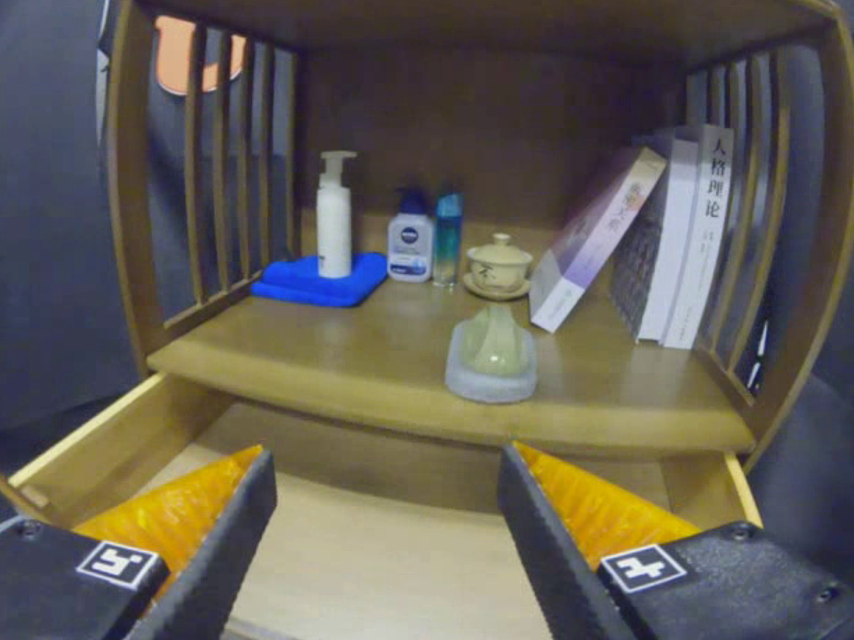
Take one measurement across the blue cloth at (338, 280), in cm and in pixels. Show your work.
Physical size ≈ 16.3 cm
Edges: (255, 283), (383, 279)
Size in the image = √((383 - 255)² + (283 - 279)²) = 128 px
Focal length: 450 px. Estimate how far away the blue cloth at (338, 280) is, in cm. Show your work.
Distance from the camera = focal length · physical size / size in the image = 450 · 16.3 / 128 = 57.3 cm
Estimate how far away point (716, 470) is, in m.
0.252
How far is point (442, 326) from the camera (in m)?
0.475
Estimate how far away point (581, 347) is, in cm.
42.0
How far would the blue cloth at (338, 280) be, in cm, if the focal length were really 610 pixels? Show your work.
Distance from the camera = focal length · physical size / size in the image = 610 · 16.3 / 128 = 77.7 cm
